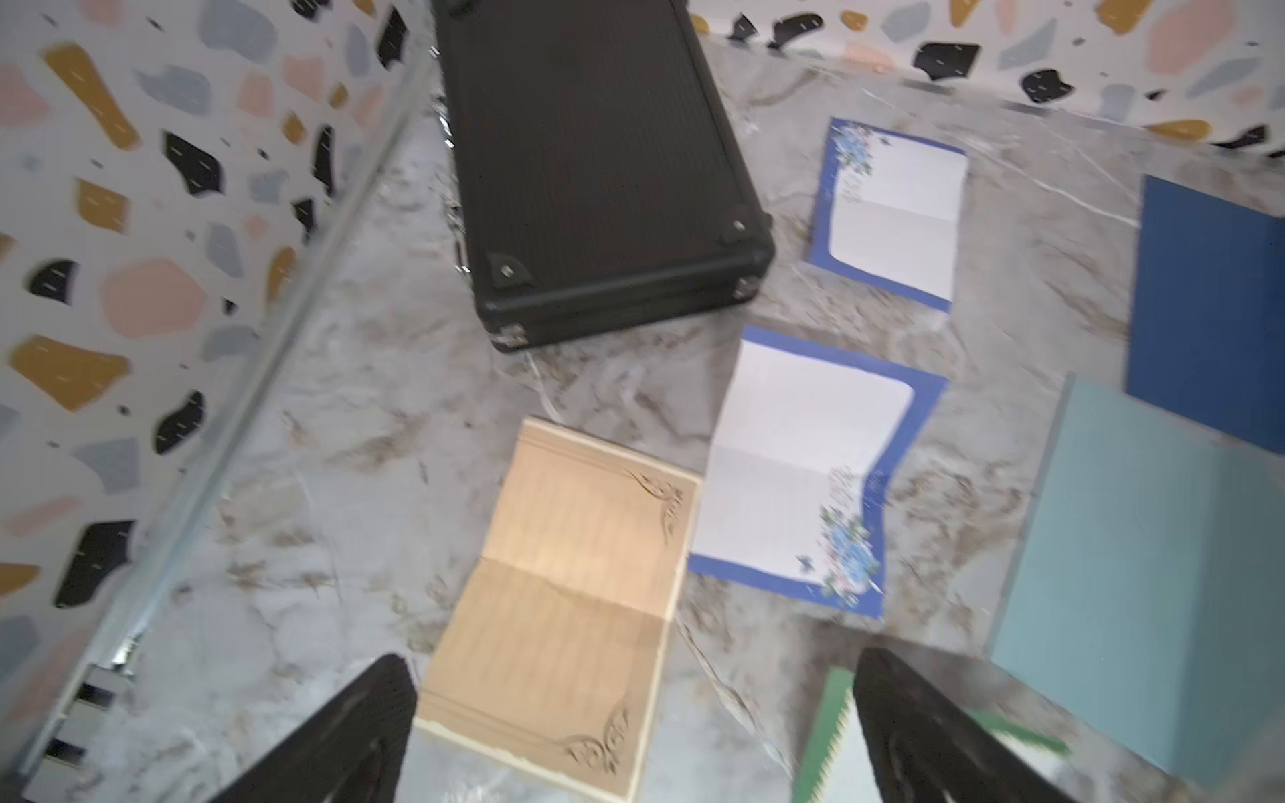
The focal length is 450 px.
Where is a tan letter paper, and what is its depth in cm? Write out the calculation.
Pixel: (578, 606)
Edge pixels: (473, 571), (666, 644)
Size in pixels = sqrt((666 - 473)**2 + (644 - 571)**2) = 206 px
Real size ~ 13.0 cm
Distance from the camera = focal length * real size / size in pixels = 450 * 13.0 / 206 = 28.4 cm
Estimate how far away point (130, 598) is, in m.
0.284
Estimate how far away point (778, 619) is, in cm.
28.8
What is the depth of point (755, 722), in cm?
27.2
